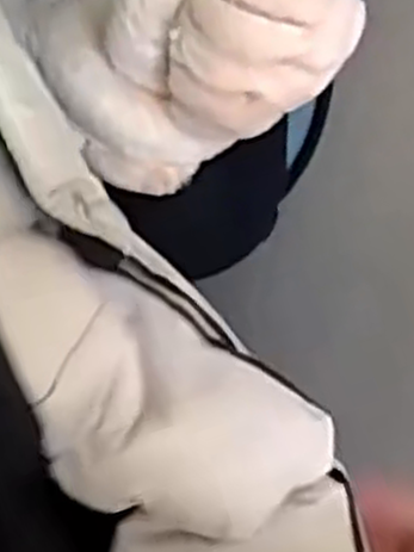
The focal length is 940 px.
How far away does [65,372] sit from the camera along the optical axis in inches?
9.59

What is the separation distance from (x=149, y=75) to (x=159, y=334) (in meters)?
0.163

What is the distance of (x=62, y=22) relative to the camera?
42.3 centimetres

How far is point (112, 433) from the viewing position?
257 millimetres

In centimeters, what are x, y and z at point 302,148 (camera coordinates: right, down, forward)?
(5.3, -7.2, 53.7)

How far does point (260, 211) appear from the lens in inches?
20.75

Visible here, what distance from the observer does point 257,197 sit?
0.522 metres

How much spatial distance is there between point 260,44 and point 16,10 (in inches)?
4.63

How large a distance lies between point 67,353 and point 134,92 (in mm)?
193

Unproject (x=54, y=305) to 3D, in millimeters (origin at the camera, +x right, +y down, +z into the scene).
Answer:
(-40, 8, 244)

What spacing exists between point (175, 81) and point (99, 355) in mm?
168

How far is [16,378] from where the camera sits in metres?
0.237

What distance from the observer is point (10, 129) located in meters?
0.237

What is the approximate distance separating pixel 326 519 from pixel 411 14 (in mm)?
286

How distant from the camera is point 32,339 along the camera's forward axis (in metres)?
0.237

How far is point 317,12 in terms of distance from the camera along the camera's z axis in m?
0.368

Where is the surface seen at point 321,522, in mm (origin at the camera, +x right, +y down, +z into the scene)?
(35, 77, 307)
